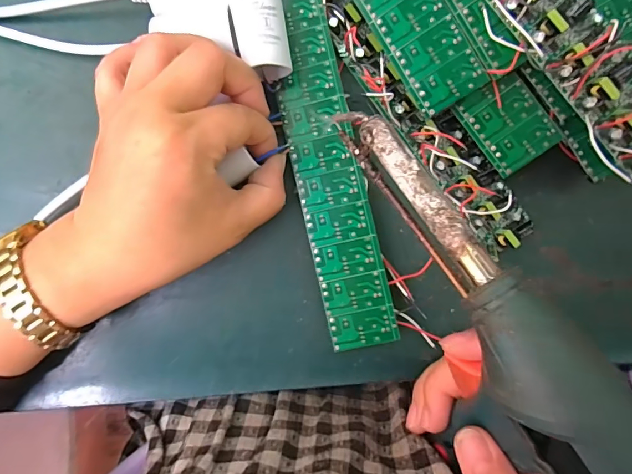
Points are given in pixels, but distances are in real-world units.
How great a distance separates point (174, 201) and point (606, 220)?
261 millimetres

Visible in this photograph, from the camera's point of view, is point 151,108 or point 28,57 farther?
point 28,57

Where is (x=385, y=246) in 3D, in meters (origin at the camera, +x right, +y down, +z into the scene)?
(0.041, 0.005, 0.250)

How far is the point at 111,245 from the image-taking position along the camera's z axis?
7.06 inches

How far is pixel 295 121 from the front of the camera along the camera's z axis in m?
0.233

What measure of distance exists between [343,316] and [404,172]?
0.105 m

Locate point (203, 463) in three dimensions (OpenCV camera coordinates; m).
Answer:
(-0.056, 0.111, 0.220)

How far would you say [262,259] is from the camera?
250mm

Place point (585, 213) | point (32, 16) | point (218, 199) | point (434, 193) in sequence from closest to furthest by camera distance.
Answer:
1. point (434, 193)
2. point (218, 199)
3. point (32, 16)
4. point (585, 213)

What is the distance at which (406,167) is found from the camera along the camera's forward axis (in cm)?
17.0

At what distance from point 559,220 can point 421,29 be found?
0.150 meters

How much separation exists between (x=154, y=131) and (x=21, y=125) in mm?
122

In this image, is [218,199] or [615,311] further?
[615,311]

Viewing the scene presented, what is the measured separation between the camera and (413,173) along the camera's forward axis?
0.169 meters

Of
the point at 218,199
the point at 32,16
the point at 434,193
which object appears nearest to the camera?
the point at 434,193

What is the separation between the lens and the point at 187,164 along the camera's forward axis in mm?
167

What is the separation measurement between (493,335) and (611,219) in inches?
6.92

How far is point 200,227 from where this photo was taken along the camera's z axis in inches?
7.40

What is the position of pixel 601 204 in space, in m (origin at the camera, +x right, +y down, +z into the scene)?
(0.183, -0.022, 0.263)

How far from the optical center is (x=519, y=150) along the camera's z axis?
0.756ft

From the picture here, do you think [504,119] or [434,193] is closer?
[434,193]

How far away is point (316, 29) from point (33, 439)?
90.4 cm

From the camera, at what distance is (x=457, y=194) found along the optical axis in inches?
9.57
